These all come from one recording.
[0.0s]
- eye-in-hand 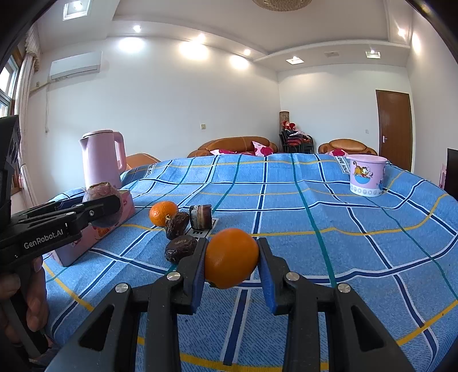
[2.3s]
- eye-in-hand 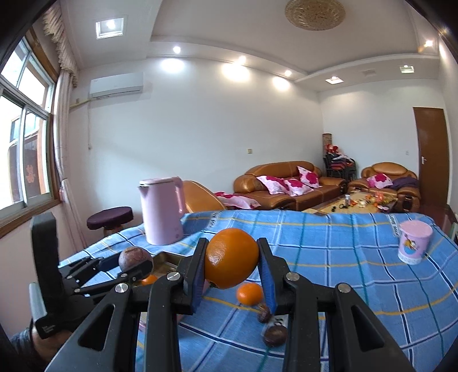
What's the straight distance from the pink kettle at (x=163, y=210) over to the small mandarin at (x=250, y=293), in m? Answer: 0.38 m
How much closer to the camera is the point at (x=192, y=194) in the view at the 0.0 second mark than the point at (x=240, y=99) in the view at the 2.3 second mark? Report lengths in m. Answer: 2.34 m
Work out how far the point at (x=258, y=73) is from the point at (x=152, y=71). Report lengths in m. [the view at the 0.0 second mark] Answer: 2.60 m
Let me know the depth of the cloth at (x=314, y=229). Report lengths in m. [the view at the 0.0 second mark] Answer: 0.20 m
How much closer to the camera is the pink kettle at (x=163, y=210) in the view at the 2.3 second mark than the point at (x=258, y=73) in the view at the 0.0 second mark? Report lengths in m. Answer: 2.90 m
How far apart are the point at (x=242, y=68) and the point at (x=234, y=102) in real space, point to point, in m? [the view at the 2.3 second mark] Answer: 0.84 m
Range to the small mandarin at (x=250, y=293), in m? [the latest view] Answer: 0.27 m
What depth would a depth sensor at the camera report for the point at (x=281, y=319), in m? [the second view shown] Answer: 0.23 m
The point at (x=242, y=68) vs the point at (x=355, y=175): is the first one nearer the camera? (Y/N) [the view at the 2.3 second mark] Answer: Y
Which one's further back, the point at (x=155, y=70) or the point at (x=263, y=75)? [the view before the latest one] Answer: the point at (x=263, y=75)
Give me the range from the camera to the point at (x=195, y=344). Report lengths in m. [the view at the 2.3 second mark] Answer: 0.19 m
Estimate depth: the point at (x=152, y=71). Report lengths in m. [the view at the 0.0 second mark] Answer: 1.95 m
